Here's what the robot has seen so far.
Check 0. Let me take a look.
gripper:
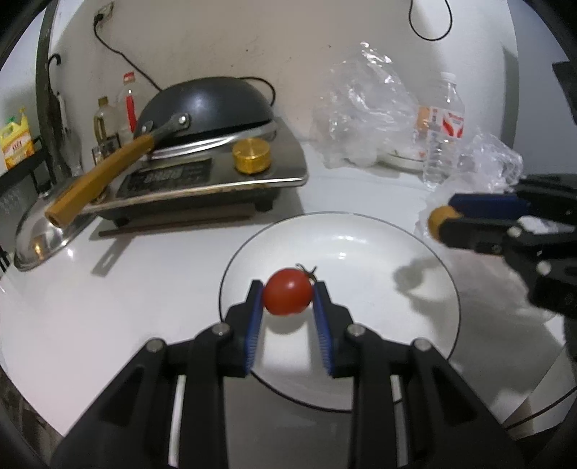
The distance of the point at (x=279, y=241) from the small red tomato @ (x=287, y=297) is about ten centimetres.
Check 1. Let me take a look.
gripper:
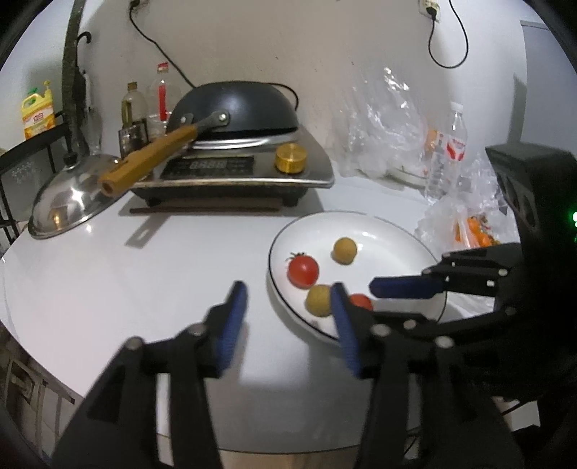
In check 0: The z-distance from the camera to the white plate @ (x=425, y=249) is seventeen centimetres.
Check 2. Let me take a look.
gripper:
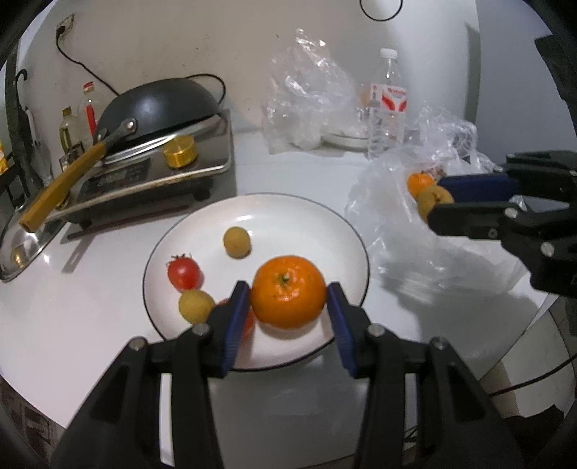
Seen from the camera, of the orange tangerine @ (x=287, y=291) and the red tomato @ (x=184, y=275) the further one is the red tomato.
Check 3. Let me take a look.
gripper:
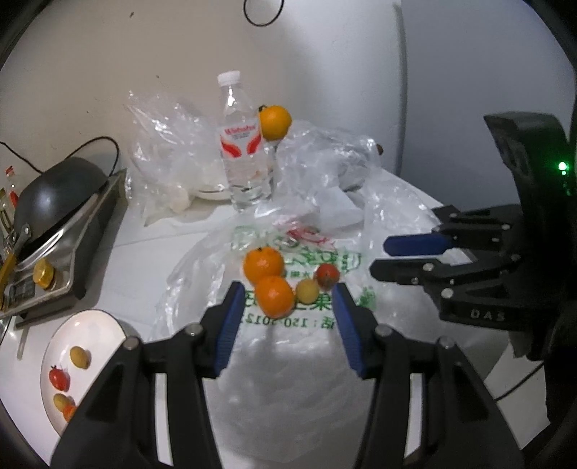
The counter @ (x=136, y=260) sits twenty-nine centimetres from the camera.
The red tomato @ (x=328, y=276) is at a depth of twenty-two centimetres.
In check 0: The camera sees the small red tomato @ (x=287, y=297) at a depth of eleven centimetres.
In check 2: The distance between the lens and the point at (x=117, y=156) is twenty-four centimetres.
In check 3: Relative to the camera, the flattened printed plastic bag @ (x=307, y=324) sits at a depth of twenty centimetres.
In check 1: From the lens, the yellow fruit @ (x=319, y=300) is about sixteen centimetres away.
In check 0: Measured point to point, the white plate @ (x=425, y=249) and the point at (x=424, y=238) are five centimetres apart.
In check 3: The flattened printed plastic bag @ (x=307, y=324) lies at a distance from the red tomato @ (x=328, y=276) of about five centimetres.
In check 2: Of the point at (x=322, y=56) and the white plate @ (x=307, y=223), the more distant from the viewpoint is the point at (x=322, y=56).
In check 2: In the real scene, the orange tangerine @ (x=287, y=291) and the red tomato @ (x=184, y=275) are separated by nine centimetres, point to point.
